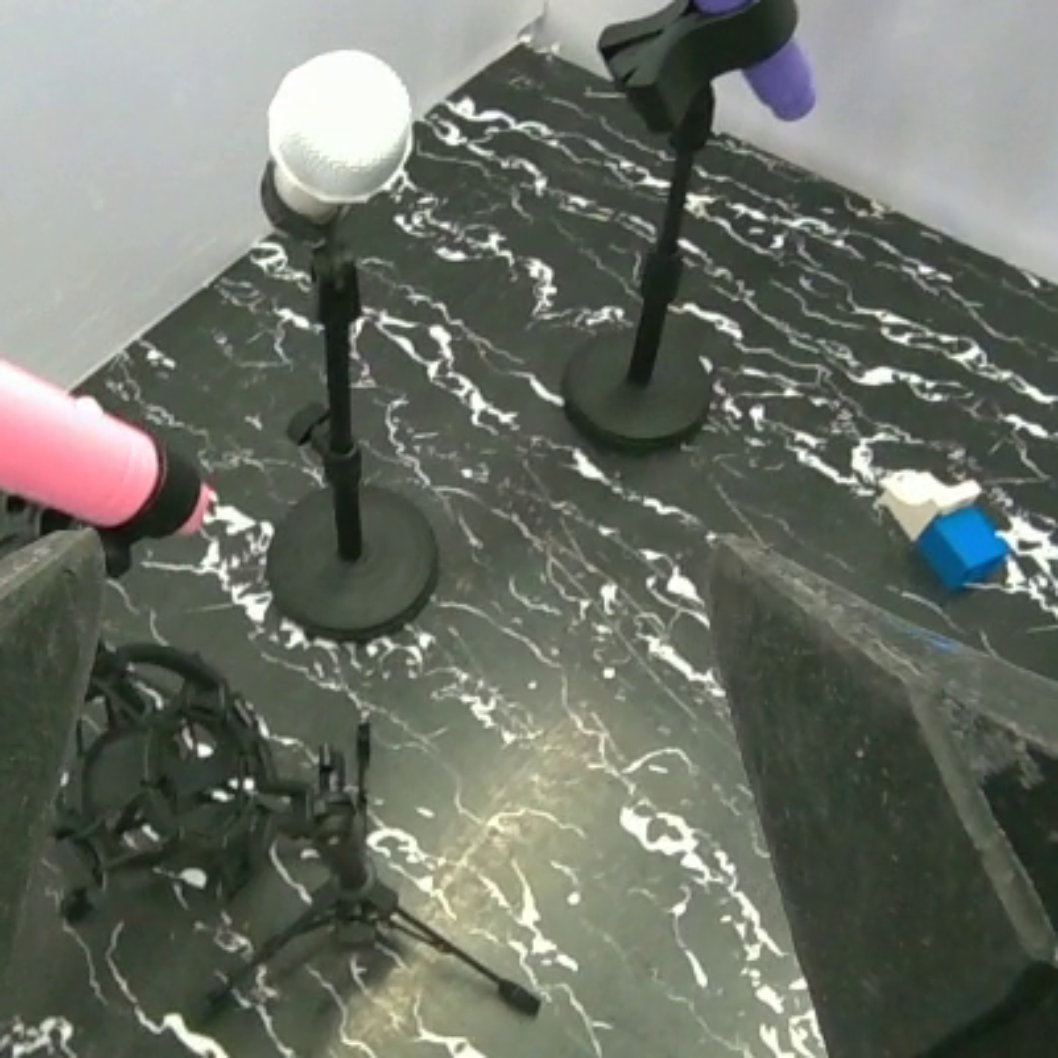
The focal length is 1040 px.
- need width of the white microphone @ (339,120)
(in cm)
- ~5 cm
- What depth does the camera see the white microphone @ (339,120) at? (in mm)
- ~332 mm
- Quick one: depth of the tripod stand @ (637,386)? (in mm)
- ~765 mm
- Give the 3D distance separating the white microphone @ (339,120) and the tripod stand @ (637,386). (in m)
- ~0.48 m
